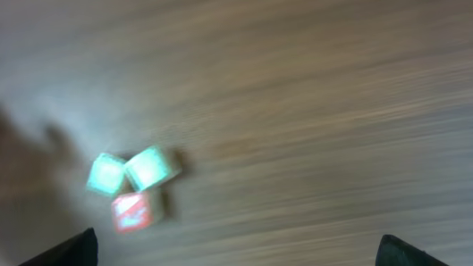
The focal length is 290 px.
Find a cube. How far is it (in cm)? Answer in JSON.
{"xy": [107, 170], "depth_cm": 25.8}
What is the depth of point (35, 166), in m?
0.297
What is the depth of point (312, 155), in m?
0.269
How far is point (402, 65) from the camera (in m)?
0.265
